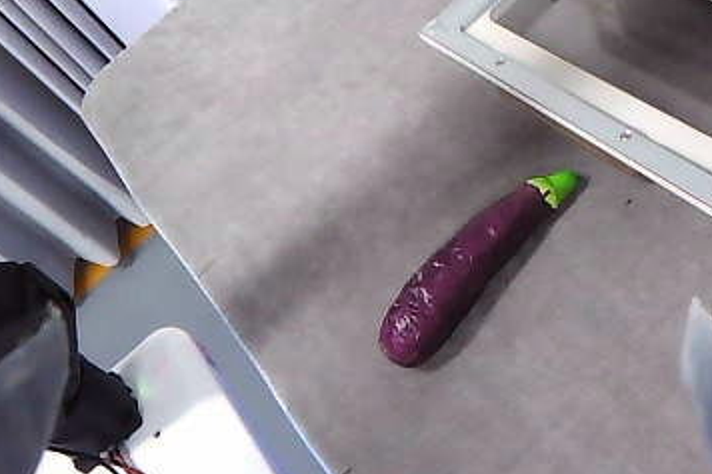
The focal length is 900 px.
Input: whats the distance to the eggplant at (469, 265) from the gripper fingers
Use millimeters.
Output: 432 mm
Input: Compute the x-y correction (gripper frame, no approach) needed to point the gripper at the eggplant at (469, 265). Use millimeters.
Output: 52 mm right / 193 mm down
